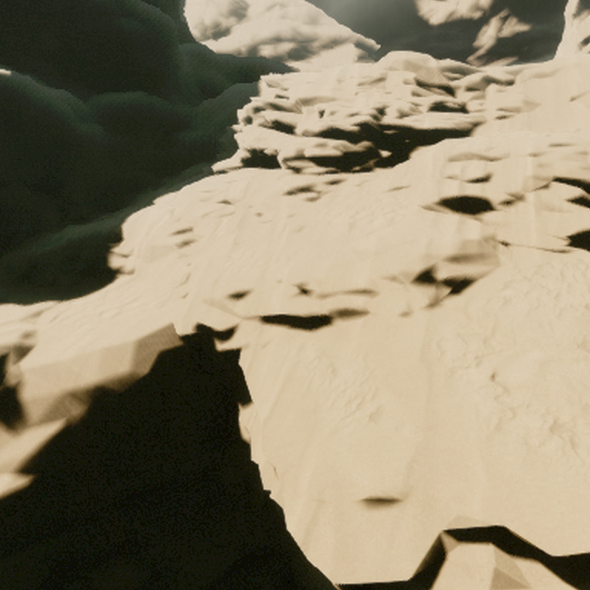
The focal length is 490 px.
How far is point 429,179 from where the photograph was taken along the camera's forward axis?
12.5 meters

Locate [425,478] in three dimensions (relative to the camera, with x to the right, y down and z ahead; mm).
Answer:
(1484, 2050, 5589)

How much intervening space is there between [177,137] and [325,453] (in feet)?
69.2

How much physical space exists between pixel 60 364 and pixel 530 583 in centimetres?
910

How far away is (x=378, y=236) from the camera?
33.4 ft

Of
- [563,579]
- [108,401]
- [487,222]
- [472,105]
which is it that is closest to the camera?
[563,579]

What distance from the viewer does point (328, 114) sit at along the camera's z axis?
53.2 ft

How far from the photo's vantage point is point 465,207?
452 inches

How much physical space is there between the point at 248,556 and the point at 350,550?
275 inches

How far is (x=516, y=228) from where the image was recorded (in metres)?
10.5

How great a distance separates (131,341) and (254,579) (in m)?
6.23

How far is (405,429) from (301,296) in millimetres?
4409

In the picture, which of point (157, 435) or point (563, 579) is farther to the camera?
point (157, 435)

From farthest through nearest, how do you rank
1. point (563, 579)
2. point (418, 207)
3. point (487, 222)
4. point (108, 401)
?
point (418, 207) → point (487, 222) → point (108, 401) → point (563, 579)

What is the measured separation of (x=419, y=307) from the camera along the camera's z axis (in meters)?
8.68

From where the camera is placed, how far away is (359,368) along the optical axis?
821 cm

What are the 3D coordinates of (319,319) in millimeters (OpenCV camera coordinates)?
(515, 473, 9977)

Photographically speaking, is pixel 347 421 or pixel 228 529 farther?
pixel 228 529

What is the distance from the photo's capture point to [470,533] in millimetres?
5104

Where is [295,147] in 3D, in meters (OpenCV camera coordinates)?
(0.02, -4.66, 15.26)

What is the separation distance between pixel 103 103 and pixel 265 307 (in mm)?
17804

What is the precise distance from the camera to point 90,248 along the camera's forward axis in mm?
14706
